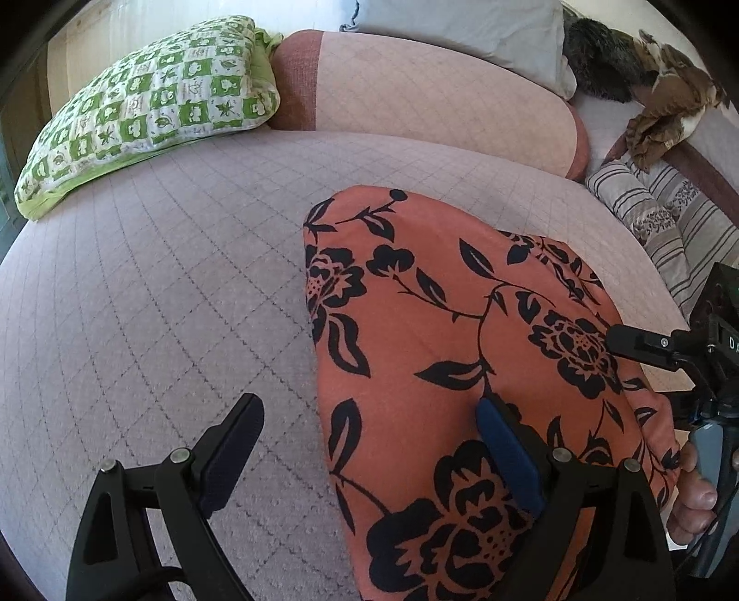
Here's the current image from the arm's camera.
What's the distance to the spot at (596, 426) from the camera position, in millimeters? Approximately 98 millimeters.
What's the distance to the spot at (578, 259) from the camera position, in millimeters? Approximately 184 millimeters.
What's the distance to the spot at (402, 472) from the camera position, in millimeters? Approximately 86 millimeters.
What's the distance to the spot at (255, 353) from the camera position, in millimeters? Approximately 160 millimeters.
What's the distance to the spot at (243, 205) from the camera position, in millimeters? Approximately 243 millimeters.
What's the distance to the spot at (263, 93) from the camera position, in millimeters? Approximately 307 millimeters.
